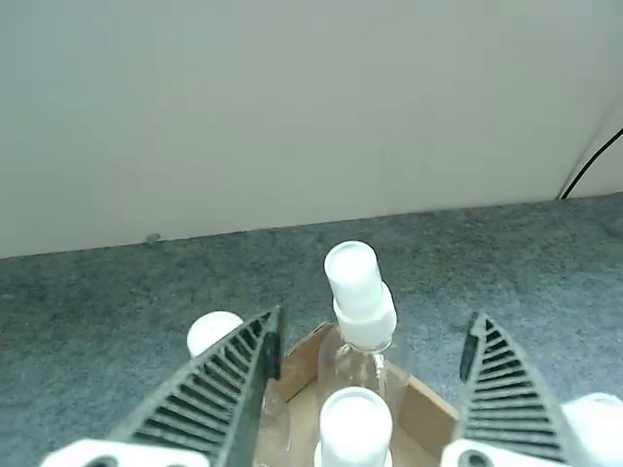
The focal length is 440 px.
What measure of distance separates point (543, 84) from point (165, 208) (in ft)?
1.017

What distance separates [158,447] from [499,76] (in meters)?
0.338

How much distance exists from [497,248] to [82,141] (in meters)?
0.330

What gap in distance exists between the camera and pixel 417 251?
1.208ft

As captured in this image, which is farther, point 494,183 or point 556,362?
point 494,183

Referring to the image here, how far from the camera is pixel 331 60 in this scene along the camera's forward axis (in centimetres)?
29.5

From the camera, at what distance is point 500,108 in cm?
34.9

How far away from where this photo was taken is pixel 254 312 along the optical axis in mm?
314

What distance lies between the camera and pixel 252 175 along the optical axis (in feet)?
1.127

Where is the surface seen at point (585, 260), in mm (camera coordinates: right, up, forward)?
(220, -22, 369)

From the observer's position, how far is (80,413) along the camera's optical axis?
0.255 meters

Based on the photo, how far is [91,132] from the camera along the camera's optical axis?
0.296 m

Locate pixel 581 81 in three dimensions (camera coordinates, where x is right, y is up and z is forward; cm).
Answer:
(20.3, 12.0, 34.6)

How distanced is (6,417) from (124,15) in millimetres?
241

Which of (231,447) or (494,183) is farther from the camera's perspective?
(494,183)

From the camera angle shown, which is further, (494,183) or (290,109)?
(494,183)

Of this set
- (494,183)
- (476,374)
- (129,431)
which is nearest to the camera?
(129,431)

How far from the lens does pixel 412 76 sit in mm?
315

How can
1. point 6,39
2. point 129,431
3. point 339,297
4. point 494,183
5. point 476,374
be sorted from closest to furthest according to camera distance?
1. point 129,431
2. point 476,374
3. point 339,297
4. point 6,39
5. point 494,183

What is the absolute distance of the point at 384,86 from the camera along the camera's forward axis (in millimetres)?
315

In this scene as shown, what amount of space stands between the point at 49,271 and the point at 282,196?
0.614ft

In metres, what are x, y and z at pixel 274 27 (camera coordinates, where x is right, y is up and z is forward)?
(-0.030, 0.128, 0.274)

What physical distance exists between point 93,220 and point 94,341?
0.099 metres
